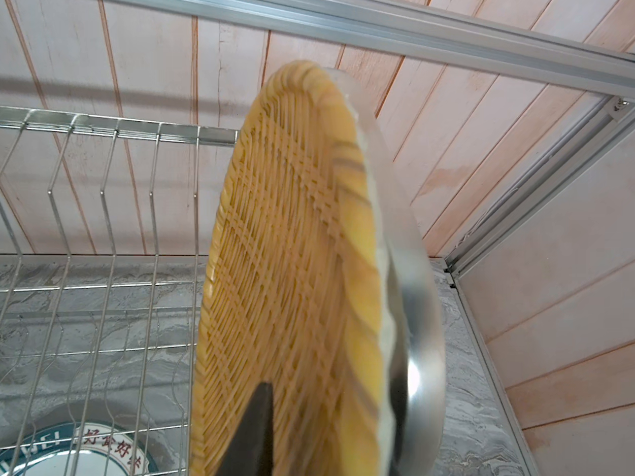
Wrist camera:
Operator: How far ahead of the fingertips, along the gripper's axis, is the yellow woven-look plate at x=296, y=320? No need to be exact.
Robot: 0.02 metres
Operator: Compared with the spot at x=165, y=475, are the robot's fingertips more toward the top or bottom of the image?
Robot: top
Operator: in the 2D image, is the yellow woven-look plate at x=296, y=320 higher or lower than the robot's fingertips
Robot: higher
